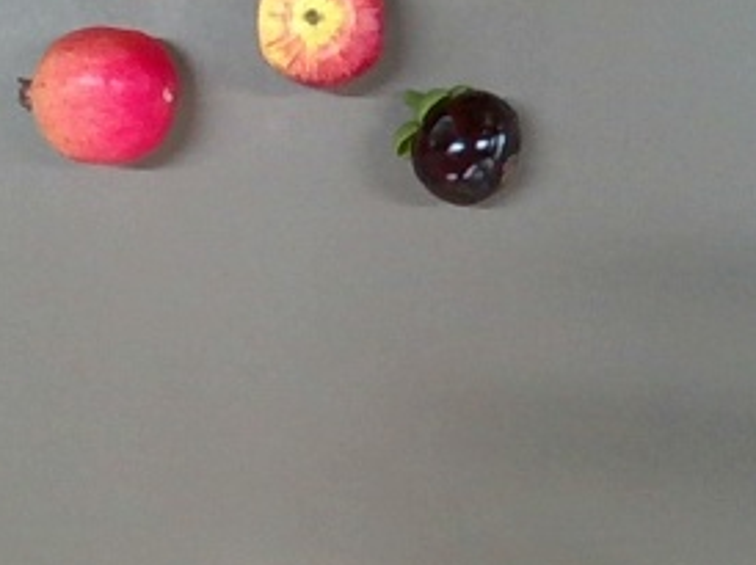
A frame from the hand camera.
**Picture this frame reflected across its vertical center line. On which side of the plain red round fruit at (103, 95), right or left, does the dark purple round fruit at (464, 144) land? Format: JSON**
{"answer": "left"}

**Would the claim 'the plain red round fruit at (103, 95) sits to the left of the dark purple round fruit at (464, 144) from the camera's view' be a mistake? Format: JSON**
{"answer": "no"}

